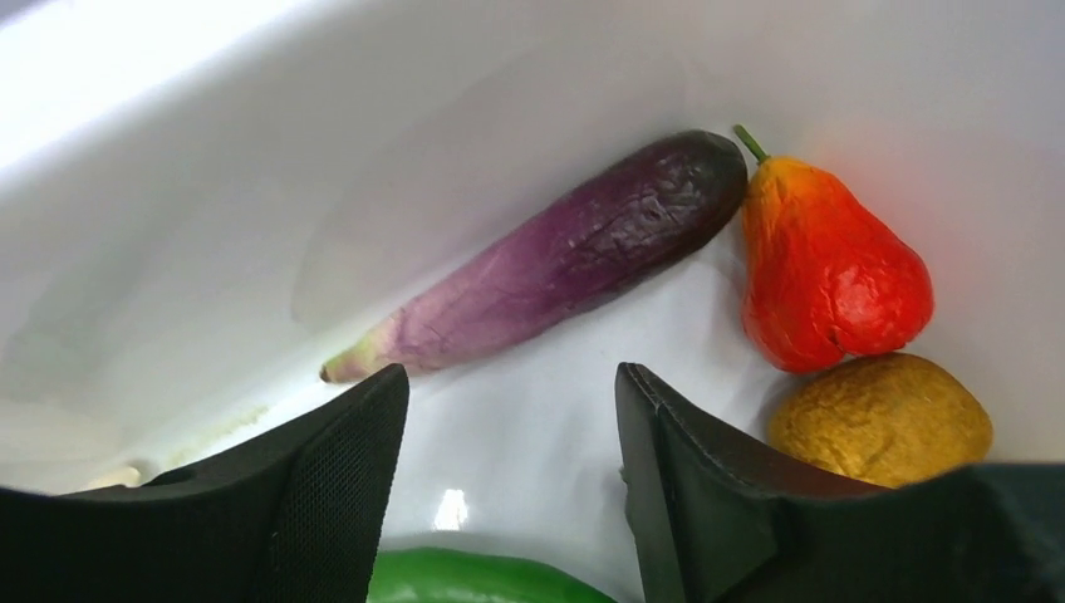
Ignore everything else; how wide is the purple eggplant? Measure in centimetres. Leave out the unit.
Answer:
3.5
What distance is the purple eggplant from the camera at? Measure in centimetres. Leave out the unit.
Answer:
18.5
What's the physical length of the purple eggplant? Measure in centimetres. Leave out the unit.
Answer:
14.4
